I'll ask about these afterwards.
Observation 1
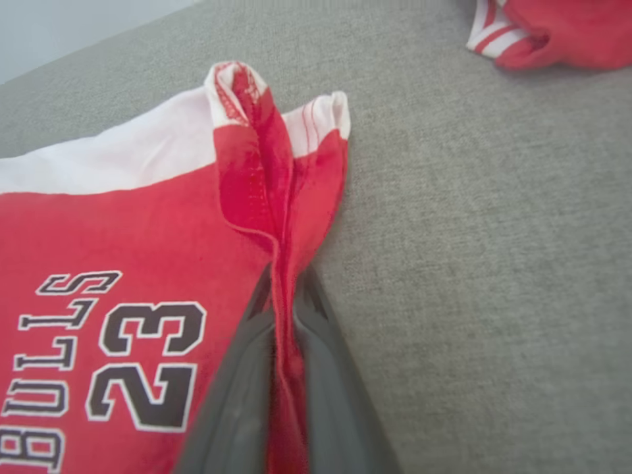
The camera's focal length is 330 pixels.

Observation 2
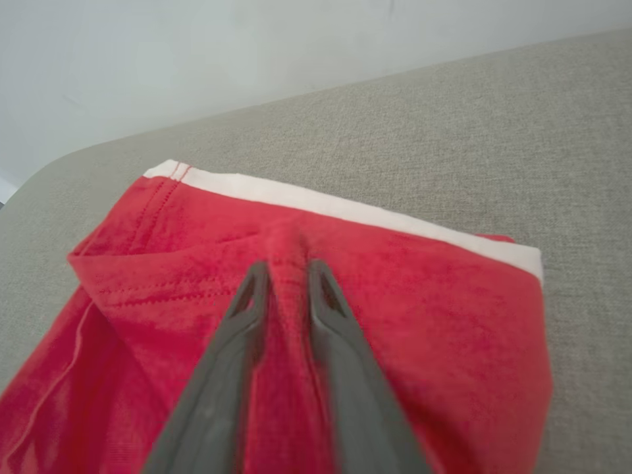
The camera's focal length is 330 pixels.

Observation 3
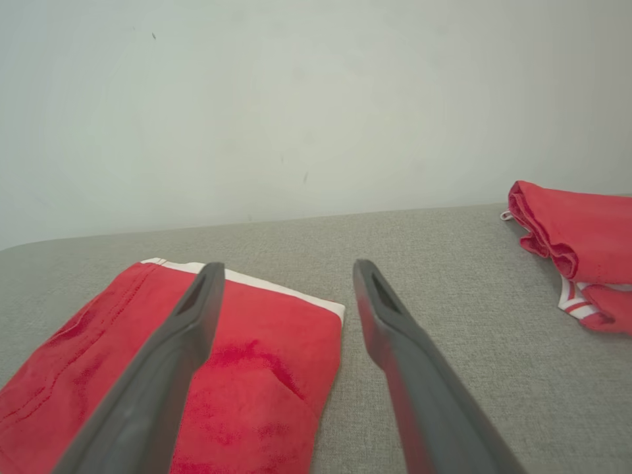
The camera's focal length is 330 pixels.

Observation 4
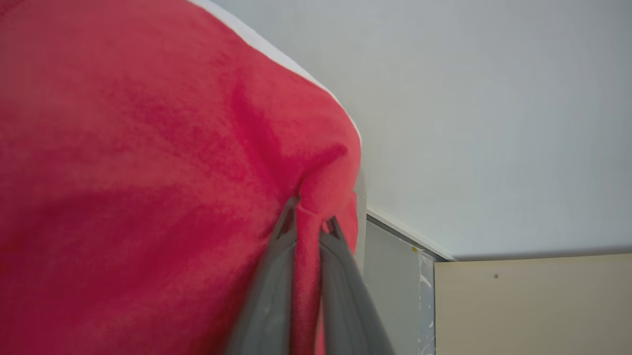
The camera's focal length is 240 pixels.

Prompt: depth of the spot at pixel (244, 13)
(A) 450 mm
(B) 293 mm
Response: (B)

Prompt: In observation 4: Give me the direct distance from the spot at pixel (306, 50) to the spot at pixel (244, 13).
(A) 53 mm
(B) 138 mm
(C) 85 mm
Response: (C)

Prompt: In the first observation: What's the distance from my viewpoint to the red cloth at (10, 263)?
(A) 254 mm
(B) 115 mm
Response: (B)

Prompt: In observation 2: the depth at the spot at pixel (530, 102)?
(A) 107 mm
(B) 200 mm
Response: (B)

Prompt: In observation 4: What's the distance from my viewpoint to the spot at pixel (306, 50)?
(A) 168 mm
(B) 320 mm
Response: (B)

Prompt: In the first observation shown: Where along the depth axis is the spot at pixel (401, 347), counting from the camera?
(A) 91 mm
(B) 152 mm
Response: (A)

